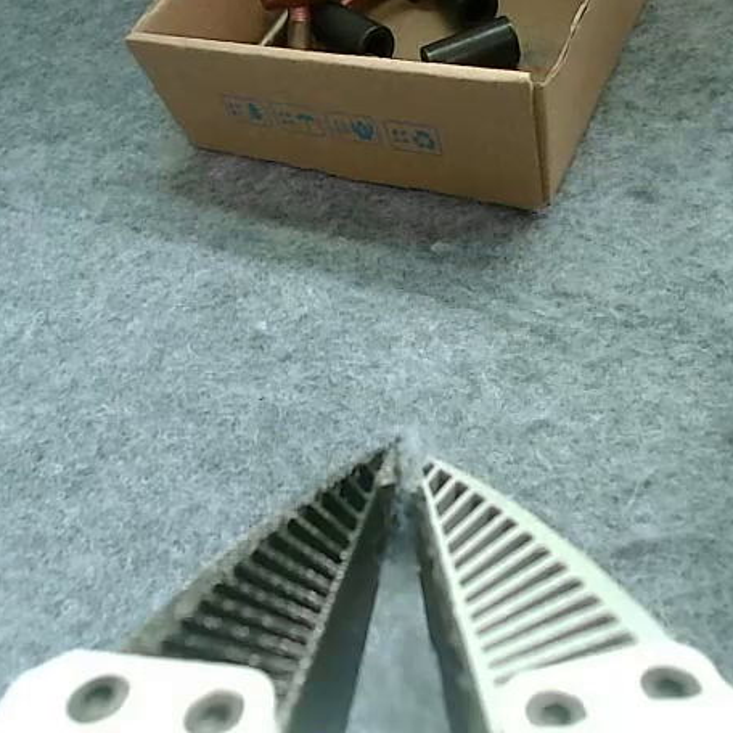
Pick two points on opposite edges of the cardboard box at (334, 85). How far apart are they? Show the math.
True size ≈ 16.1 cm
Edges: (153, 85), (605, 85)
Size in pixels = 605 − 153 = 452 px
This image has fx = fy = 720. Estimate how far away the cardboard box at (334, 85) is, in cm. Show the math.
Depth = focal length × true size ÷ size in pixels = 720 × 16.1 ÷ 452 = 25.6 cm
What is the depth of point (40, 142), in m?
0.31
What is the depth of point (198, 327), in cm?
23.9
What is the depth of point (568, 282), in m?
0.22
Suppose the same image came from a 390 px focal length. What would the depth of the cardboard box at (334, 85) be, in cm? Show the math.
Depth = focal length × true size ÷ size in pixels = 390 × 16.1 ÷ 452 = 13.9 cm
